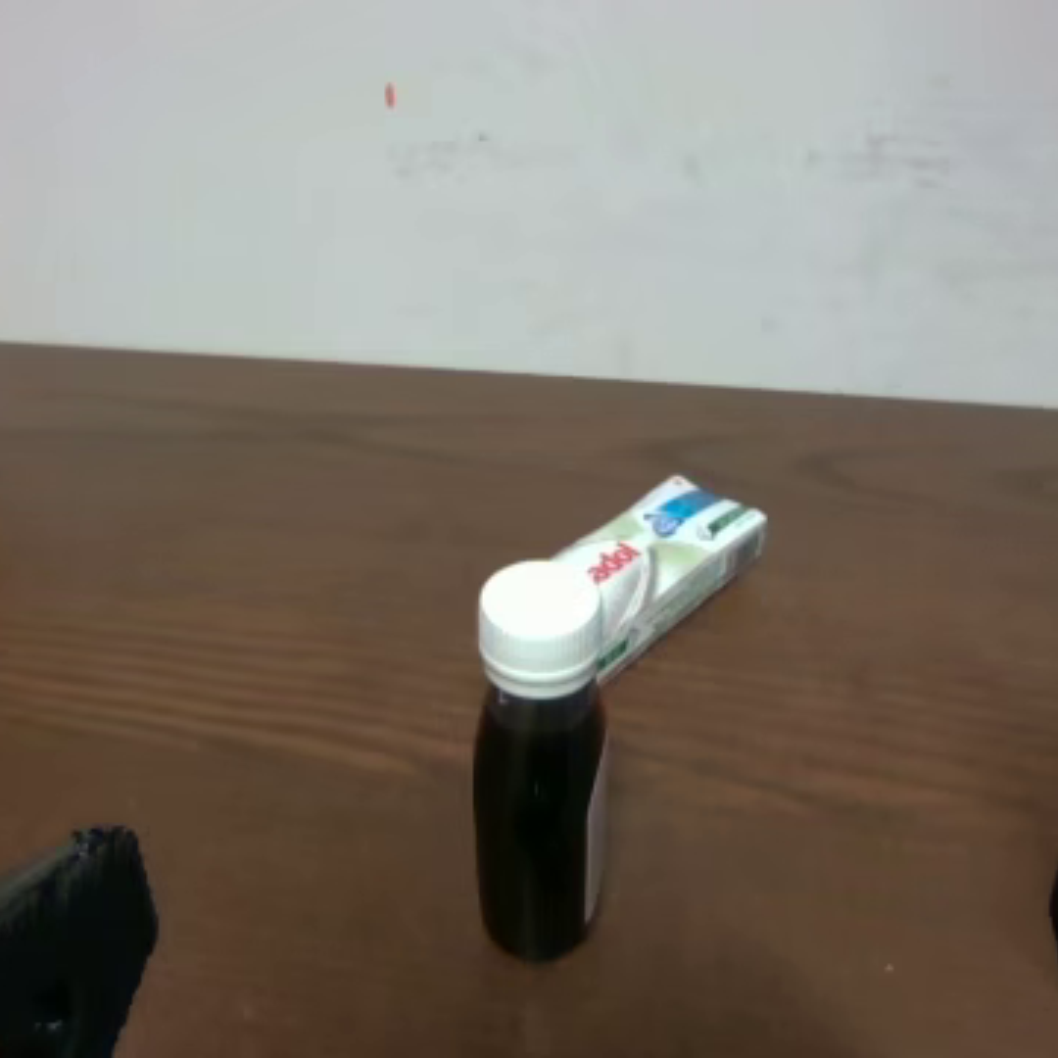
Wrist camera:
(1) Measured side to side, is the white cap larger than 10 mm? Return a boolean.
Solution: True
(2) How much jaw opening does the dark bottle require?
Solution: 34 mm.
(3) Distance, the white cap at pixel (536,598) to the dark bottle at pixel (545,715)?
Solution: 29 mm.
